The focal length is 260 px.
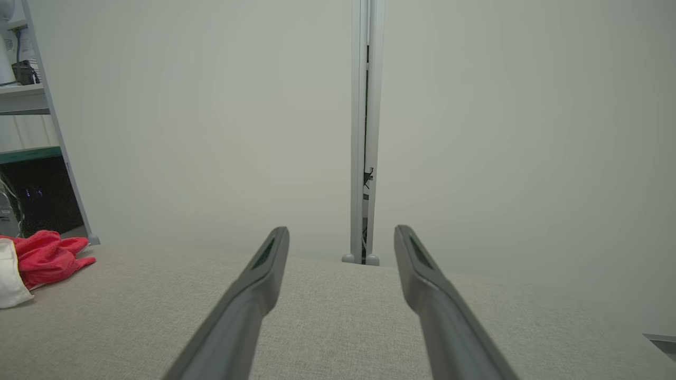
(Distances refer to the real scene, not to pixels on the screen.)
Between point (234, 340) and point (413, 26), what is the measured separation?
2.361ft

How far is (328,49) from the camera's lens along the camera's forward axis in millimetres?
627

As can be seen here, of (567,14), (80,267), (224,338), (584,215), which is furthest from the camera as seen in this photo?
(584,215)

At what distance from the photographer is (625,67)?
523 mm

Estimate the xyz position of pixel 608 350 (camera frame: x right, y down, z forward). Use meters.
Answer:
(0.320, 0.166, 0.290)

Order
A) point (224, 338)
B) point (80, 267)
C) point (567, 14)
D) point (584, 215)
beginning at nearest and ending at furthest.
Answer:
point (224, 338)
point (80, 267)
point (567, 14)
point (584, 215)

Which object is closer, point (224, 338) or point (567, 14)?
point (224, 338)

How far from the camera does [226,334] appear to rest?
63 mm

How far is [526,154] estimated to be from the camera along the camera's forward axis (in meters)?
0.617

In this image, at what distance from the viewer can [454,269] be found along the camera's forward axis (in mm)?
738

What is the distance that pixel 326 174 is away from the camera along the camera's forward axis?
2.370 feet

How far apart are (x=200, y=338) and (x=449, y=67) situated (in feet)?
2.328

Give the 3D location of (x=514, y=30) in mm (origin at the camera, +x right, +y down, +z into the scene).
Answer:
(386, -393, 549)

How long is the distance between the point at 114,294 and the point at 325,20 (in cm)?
69.1

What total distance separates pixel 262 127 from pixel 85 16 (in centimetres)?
60.5

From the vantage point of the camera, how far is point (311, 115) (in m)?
0.681

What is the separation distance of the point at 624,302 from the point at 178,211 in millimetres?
1332

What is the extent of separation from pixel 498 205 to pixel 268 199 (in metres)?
0.630

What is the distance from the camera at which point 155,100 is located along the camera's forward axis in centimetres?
73.6

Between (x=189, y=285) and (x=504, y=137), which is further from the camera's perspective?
(x=504, y=137)

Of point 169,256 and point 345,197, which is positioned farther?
point 345,197

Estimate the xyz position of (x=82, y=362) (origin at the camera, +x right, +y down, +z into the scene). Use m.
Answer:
(-0.272, 0.162, 0.263)

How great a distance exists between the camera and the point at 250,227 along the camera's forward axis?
812mm
